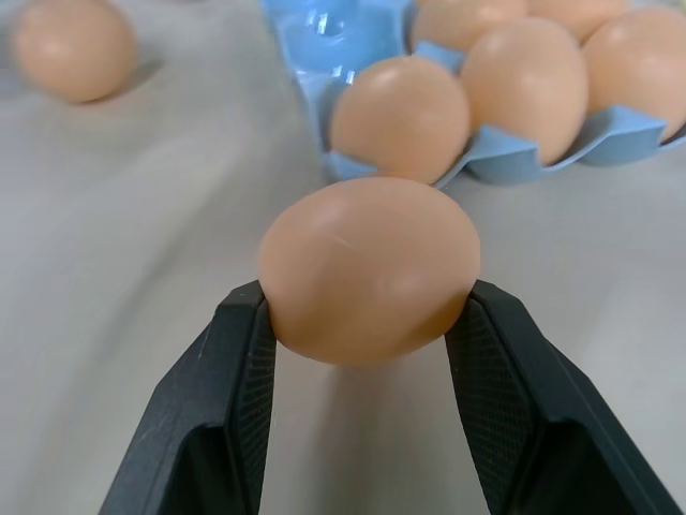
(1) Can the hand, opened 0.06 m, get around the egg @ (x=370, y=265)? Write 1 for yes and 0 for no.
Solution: 1
